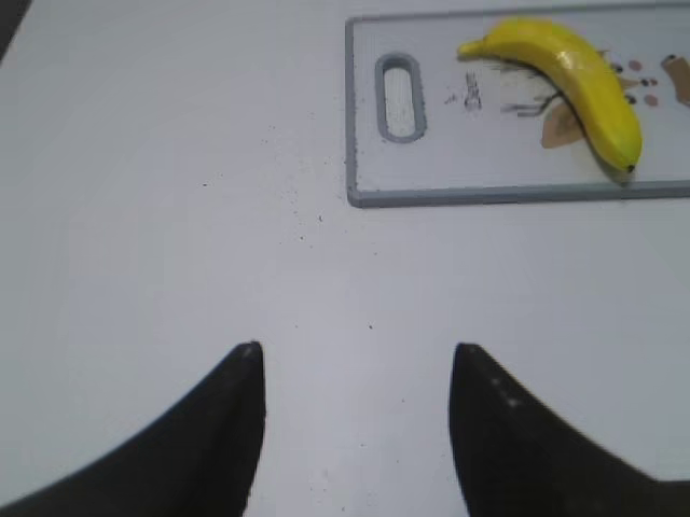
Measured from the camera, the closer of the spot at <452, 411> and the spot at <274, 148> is the spot at <452, 411>.
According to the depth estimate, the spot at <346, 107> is 46.7 centimetres from the camera.
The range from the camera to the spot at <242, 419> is 9.9 centimetres.
